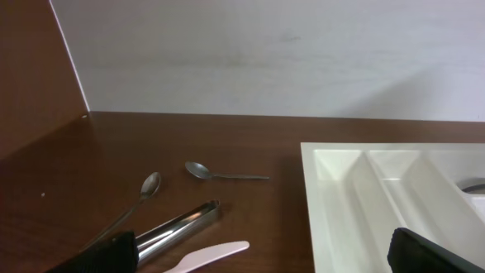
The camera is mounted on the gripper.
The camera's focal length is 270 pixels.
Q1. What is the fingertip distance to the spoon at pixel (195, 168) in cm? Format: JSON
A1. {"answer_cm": 34.4}

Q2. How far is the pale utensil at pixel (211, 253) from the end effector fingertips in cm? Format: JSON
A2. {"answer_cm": 22.3}

